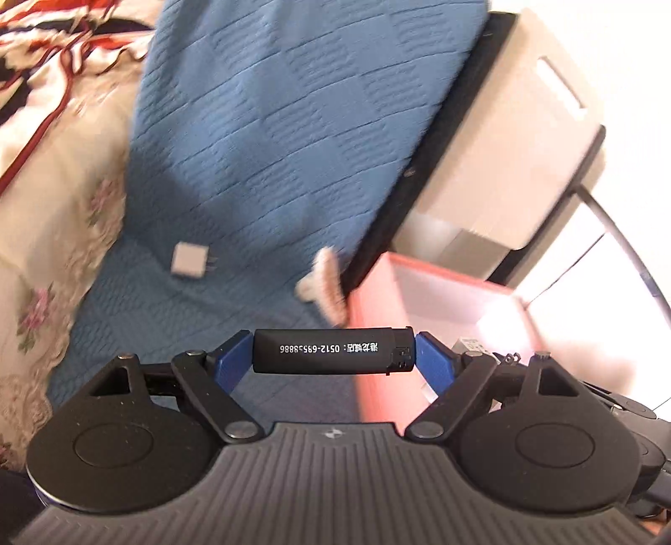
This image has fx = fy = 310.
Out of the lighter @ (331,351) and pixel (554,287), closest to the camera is the lighter @ (331,351).
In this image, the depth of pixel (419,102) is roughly 0.342 metres.
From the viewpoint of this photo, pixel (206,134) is 0.313 metres away.
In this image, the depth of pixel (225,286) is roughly 0.404 metres.
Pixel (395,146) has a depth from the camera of 0.375 metres.
